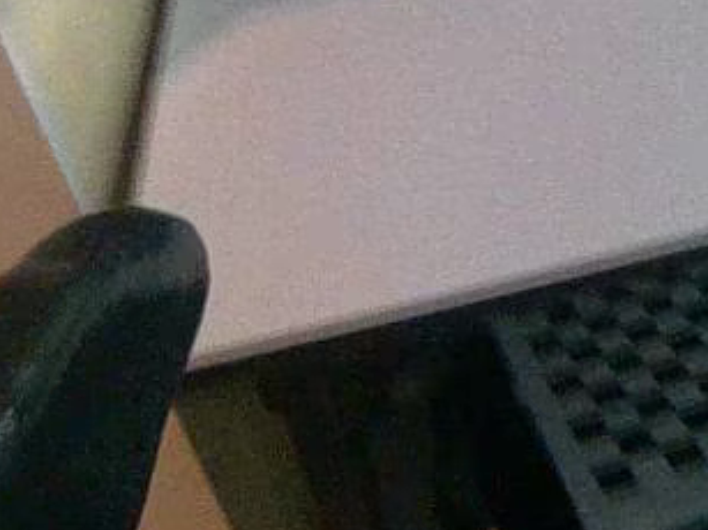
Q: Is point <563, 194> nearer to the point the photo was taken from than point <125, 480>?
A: Nope
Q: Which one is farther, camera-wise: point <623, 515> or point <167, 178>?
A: Point <623, 515>
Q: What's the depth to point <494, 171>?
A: 15.4 inches
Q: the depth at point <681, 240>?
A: 13.3 inches
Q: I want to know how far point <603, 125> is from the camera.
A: 15.9 inches
